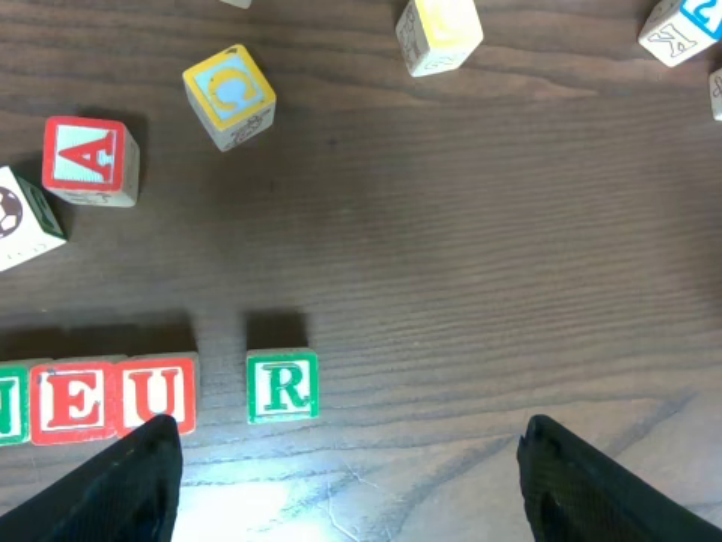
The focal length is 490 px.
Which direction along the image's vertical axis must the gripper shift to point at the red-faced cube @ (91, 163)?
Answer:
up
To aim at the picture cube @ (685, 24), where should the TCP go, across and up or down, in centimeters?
Answer:
right by 18.6, up by 7.7
To grab the red-faced cube @ (91, 163), do I steer left or right?
Answer:
left
Ignoring left-right and up-down, how far ahead of the fingers along the tool axis is the picture cube @ (685, 24), in centimeters? Just the number.
Answer:
22.8
How far past the fingertips, in the pointing direction, is the red-faced cube @ (91, 163), in centimeters? Just the number.
Answer:
12.3
